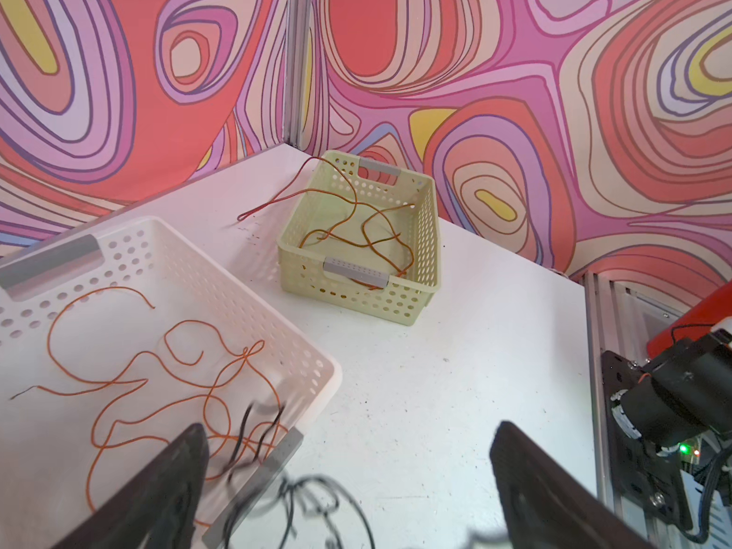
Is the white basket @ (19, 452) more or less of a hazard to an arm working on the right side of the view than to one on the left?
less
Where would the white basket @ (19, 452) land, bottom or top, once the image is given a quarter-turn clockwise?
top
